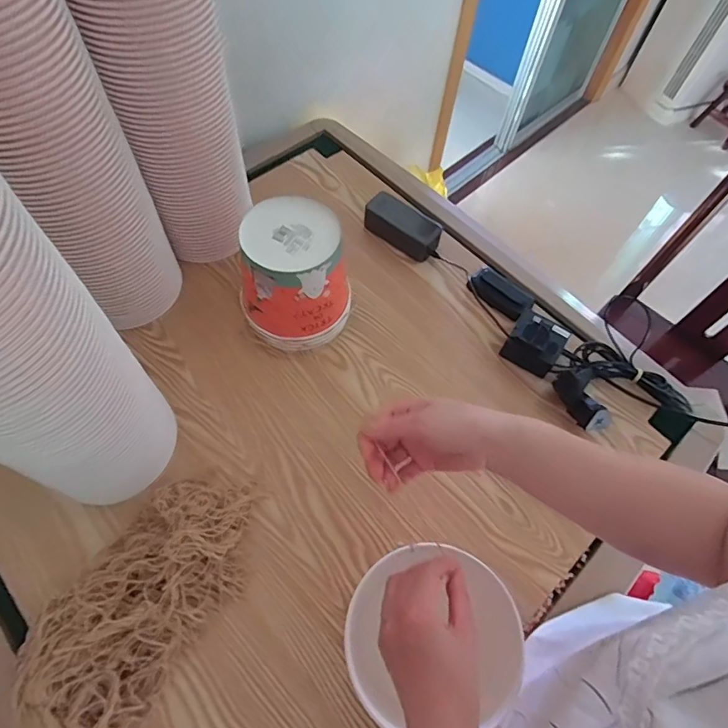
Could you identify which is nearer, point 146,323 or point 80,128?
point 80,128

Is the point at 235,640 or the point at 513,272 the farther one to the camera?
the point at 513,272

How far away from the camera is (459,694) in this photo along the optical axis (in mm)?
324

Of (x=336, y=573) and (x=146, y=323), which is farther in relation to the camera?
(x=146, y=323)

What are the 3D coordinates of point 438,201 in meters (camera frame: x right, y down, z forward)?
(0.137, -0.297, 0.886)

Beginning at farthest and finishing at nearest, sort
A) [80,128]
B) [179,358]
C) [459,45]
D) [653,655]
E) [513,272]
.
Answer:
[459,45] → [513,272] → [179,358] → [80,128] → [653,655]

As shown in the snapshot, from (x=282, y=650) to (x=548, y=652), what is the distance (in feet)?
0.944

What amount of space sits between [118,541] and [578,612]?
0.534 meters

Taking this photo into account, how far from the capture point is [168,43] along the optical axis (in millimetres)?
519

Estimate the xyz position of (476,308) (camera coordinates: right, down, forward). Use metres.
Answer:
(0.181, -0.090, 0.783)

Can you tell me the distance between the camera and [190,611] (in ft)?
1.732

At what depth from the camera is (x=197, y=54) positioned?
542mm

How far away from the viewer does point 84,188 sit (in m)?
0.561

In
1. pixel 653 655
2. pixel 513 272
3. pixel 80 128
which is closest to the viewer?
pixel 653 655

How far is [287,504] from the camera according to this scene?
2.037 ft

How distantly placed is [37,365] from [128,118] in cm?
33.2

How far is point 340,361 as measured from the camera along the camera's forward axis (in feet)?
2.385

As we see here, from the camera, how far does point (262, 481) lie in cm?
63.0

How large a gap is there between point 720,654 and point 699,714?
3.3 cm

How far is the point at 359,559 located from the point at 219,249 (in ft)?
1.695

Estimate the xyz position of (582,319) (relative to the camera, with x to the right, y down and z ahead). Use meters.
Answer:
(0.356, -0.072, 0.791)

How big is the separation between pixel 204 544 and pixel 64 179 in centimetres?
43.0

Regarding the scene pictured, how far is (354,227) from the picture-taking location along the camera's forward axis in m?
0.865
